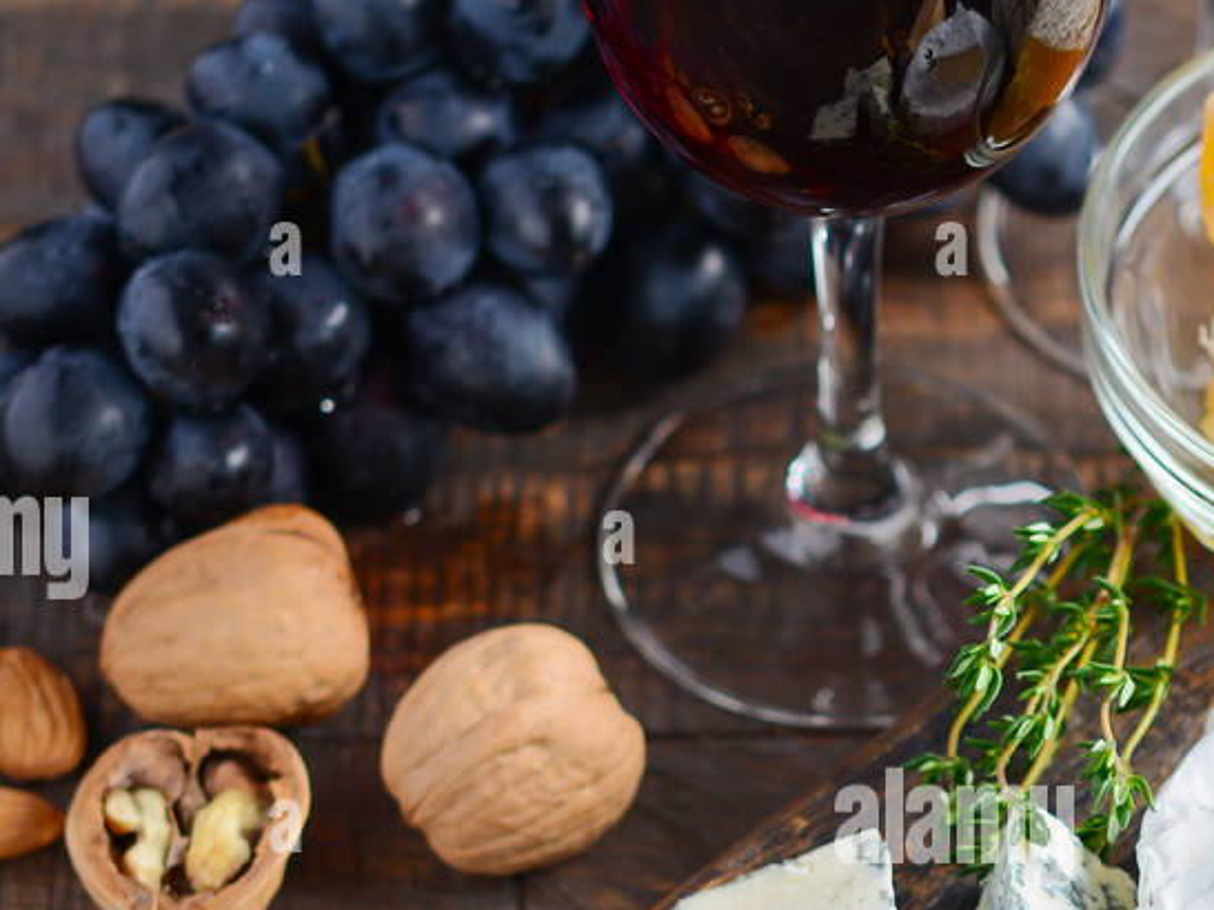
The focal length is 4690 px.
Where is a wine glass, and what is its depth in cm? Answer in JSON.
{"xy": [831, 7], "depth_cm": 67.8}
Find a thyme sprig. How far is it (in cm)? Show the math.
Location: (1066, 662)
Edges: (979, 862), (1139, 489)
Size in the image = √((1139 − 979)² + (862 − 489)²) = 406 px
Physical size ≈ 6.6 cm
Depth = focal length × physical size / size in the image = 4690 × 6.6 / 406 = 76.2 cm
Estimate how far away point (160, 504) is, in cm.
80.4
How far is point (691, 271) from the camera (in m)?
0.836
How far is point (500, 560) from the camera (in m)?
0.830
